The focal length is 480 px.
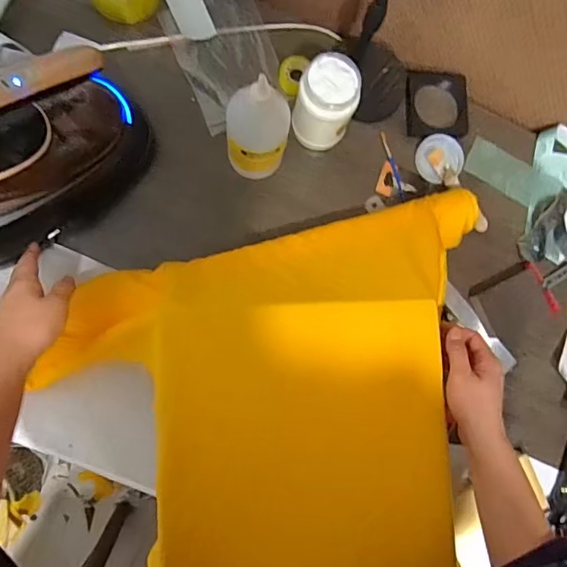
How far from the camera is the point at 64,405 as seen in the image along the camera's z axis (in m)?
0.631

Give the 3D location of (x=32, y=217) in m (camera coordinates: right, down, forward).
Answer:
(-0.313, -0.081, 0.611)

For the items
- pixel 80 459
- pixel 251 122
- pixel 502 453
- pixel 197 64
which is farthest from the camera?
pixel 197 64

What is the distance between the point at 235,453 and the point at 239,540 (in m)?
0.091

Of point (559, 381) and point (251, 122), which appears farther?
point (559, 381)

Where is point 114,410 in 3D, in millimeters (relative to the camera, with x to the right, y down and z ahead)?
(-230, 175, 650)

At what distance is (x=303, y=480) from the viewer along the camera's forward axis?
0.512 m

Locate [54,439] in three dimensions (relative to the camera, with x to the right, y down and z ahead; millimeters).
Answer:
(-297, 203, 619)

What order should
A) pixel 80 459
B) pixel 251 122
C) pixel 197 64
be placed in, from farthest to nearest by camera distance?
1. pixel 197 64
2. pixel 80 459
3. pixel 251 122

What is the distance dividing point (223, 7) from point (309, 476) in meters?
0.658

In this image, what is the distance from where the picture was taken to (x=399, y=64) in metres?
0.731

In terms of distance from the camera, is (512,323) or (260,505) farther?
(512,323)

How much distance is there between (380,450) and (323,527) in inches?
4.09

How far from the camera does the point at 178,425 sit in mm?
491

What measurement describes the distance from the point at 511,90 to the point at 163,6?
522mm

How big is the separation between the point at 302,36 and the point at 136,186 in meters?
0.337

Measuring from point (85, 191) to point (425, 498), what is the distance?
0.555 meters

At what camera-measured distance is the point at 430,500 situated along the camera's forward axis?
1.633 feet

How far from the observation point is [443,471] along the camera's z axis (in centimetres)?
50.8

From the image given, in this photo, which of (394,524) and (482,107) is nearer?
(394,524)

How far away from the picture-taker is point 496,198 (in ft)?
2.433

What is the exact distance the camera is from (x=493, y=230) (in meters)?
0.741

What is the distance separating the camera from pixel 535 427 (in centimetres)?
69.8
